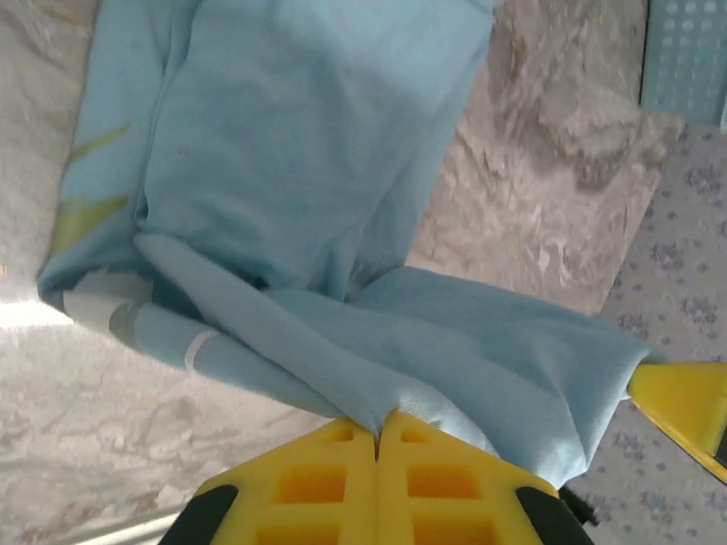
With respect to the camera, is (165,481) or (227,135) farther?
(165,481)

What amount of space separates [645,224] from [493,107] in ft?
1.420

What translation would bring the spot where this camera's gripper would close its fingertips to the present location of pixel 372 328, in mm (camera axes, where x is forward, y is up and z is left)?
(102, 11, 0)

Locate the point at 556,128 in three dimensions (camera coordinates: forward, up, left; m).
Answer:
(0.404, 0.132, -0.170)

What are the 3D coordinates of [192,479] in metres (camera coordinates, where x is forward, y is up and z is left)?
(0.297, -0.139, 0.119)

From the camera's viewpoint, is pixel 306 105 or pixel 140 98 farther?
pixel 306 105

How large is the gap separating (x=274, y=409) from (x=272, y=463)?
10.36 inches

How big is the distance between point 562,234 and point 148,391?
42.8 cm

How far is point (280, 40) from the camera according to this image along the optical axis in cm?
21.5

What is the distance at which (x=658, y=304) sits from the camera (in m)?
0.630

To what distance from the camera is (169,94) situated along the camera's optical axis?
19.8cm

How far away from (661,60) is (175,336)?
1.687 ft

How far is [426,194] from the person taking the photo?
316 millimetres

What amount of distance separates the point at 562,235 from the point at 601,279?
0.167 meters

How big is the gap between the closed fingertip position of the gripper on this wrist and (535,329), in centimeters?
14.5

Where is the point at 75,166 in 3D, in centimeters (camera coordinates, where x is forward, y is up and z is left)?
(18.8, 4.5, 12.5)

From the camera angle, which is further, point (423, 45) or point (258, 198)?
point (423, 45)

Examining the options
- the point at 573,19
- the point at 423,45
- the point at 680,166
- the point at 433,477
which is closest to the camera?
the point at 433,477

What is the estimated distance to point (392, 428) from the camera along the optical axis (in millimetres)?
82

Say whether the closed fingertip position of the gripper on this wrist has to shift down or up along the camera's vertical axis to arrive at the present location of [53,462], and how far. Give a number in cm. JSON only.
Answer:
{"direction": "down", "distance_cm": 6.6}

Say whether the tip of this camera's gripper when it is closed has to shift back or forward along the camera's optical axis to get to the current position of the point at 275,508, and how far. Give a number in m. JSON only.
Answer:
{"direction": "back", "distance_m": 0.035}

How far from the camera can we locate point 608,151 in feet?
1.579

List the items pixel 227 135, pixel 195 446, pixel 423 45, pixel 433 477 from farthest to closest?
pixel 195 446 > pixel 423 45 > pixel 227 135 > pixel 433 477

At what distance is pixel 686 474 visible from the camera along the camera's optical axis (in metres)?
0.600

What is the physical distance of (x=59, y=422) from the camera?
22.7cm

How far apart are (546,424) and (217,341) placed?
11.7 centimetres

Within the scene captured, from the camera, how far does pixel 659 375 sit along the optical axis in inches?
7.61
